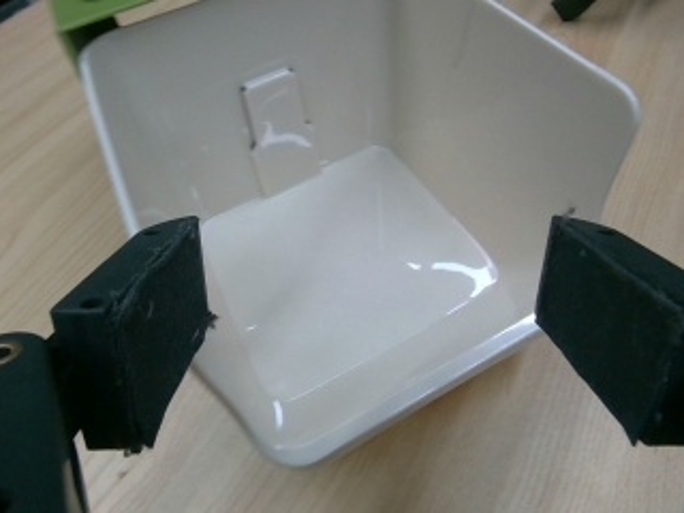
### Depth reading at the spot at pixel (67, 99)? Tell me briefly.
I'd estimate 356 mm.

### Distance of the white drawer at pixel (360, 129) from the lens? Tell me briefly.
Its depth is about 280 mm.

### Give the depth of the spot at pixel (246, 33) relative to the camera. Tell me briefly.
Roughly 220 mm from the viewpoint.

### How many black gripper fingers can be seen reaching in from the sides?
There are two black gripper fingers.

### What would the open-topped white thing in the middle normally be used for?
Holding or storing things

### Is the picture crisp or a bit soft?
A bit soft and grainy

